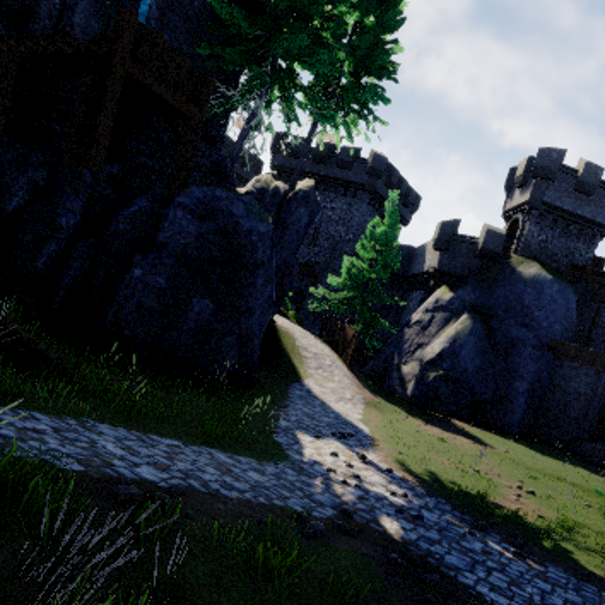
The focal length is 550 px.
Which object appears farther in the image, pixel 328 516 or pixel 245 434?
pixel 245 434

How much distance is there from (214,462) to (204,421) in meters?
3.58

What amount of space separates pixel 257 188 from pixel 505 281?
54.5 feet

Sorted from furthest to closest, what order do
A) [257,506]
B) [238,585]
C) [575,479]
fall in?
[575,479] > [257,506] > [238,585]

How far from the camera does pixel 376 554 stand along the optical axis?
8.12m

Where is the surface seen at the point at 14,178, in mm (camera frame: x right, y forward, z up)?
(-6936, 15592, 2851)

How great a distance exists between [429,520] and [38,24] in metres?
16.3

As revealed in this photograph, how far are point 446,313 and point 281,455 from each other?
73.3 ft

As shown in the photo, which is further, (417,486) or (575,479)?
(575,479)

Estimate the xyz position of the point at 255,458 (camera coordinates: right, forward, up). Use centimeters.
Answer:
(-99, 1162, -338)

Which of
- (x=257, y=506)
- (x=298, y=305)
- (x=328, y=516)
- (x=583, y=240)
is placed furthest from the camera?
(x=298, y=305)

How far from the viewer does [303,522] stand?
8.36m

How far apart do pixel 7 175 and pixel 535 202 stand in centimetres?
2922

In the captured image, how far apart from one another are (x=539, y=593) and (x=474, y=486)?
650cm

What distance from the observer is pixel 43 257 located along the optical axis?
1696 cm

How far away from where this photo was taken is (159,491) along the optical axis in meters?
7.09

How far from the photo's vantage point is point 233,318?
1955 cm

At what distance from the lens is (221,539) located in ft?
20.9

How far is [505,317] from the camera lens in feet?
103

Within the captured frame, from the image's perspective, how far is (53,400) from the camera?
10.3 m

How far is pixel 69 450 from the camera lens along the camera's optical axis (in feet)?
23.9

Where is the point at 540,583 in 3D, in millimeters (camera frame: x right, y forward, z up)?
(4276, 8698, -5064)

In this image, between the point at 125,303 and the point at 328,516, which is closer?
the point at 328,516
